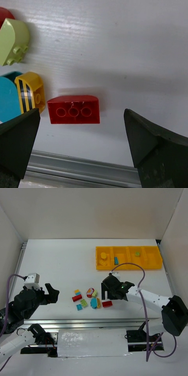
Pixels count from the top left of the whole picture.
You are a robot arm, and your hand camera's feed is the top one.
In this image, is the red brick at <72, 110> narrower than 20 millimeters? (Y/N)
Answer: N
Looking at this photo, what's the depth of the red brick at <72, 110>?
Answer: 191 millimeters
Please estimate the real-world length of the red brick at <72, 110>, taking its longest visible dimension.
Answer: 63 millimeters
